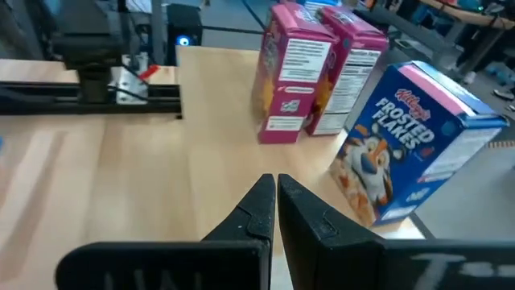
(1) Is the blue box's width under 30 mm? True or false?
Solution: false
(2) Check the length of the blue box. Report lengths in mm.
Solution: 127
(3) From where this photo was taken, how far away is the pink boxes? Report lengths in mm.
Solution: 236
(4) Range to the blue box? Report lengths in mm.
Solution: 179
